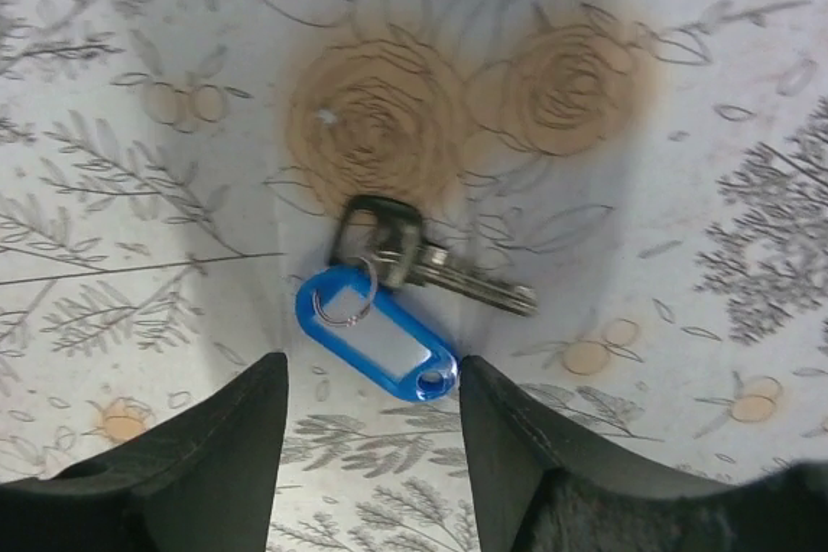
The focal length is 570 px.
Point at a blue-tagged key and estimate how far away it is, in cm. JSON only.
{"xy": [346, 312], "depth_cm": 14.6}
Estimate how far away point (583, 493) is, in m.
0.063
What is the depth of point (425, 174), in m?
0.127
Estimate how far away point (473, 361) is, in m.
0.138
